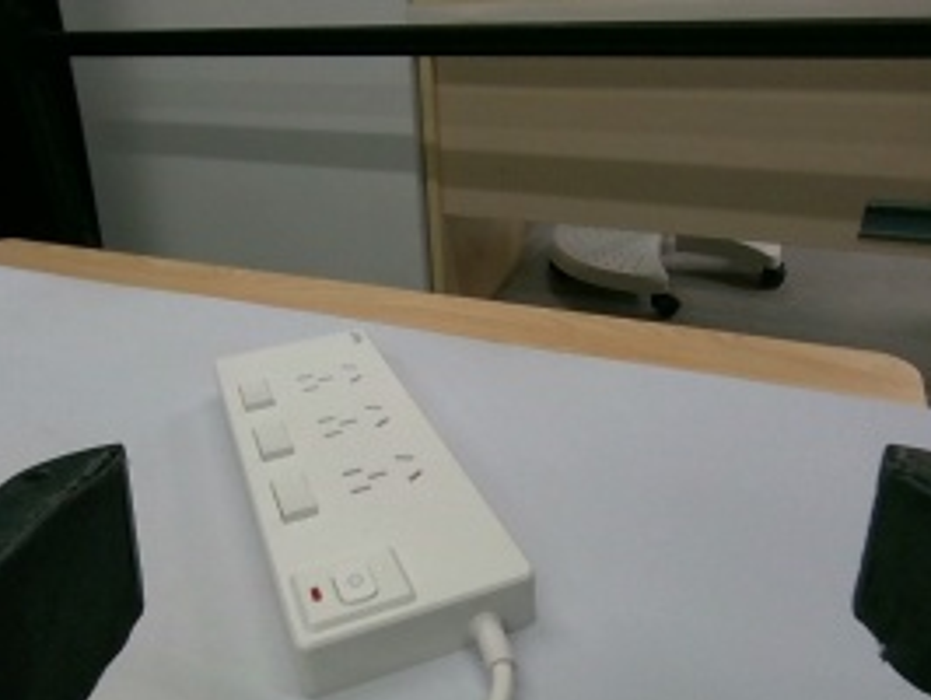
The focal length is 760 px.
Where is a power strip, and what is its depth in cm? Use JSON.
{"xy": [393, 551], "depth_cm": 27.8}
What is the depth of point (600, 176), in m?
1.434
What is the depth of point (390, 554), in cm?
27.5
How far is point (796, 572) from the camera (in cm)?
29.0
